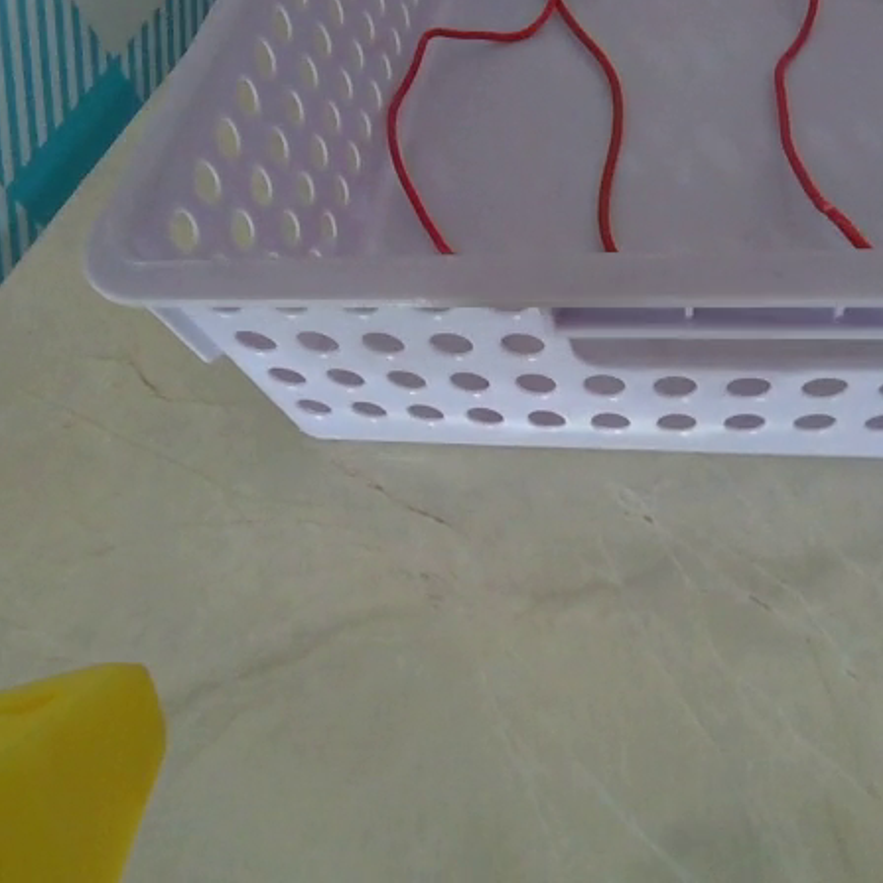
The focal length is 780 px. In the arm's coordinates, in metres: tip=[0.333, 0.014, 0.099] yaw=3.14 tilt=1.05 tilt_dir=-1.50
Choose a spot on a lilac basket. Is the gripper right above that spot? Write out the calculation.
Lilac basket: at (710, 387)
Spot straight below the gripper: (598, 797)
Error right in the image ≈ 0.029 m
Error up in the image ≈ 0.069 m
Image right, in the arm's axes = (cos(yaw), sin(yaw)) = (cos(3.14), sin(3.14)) = (-1.000, 0.002)
Image up, in the arm's axes = (-sin(yaw), cos(yaw)) = (-0.002, -1.000)
Move = error right · image right + error up · image up = 0.029 · (-1.000, 0.002) + 0.069 · (-0.002, -1.000) = (-0.029, -0.069) m
Target = tip + move = (0.333, 0.014) + (-0.029, -0.069) = (0.304, -0.055) m
Length of the move = √((-0.029)² + (-0.069)²) = 0.075 m
Lined up (within 0.02 m)? 0.075 ≥ 0.02, so no
